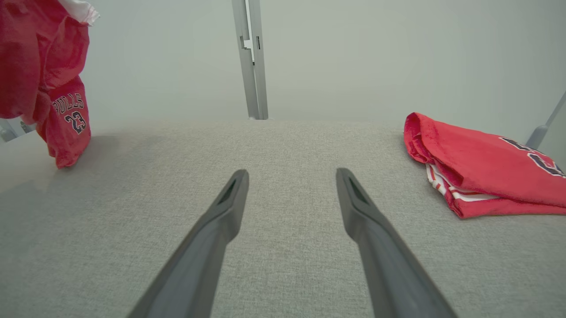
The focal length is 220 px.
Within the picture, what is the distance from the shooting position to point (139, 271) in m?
0.195

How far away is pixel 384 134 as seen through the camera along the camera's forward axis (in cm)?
39.5

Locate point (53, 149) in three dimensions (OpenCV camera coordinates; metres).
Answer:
(-0.334, -0.013, 0.302)

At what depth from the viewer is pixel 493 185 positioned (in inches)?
9.30

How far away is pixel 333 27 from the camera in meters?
0.613

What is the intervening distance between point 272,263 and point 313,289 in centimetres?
4.2

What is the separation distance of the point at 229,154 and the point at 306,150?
0.120 metres

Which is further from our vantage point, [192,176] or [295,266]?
[192,176]

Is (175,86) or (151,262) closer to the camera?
(151,262)

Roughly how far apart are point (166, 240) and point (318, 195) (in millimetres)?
170

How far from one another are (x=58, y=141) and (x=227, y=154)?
0.777 ft

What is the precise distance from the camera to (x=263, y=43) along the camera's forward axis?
0.659 meters

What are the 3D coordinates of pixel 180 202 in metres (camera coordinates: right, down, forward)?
(-0.122, 0.052, 0.258)

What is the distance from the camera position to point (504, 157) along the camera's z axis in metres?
0.283

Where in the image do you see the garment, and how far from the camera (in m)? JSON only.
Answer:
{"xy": [43, 66], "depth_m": 0.244}

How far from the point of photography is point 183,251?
0.066 metres

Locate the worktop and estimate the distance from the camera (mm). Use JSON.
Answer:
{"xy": [283, 265], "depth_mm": 196}

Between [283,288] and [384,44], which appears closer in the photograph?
[283,288]

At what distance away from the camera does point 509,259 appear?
0.192 m
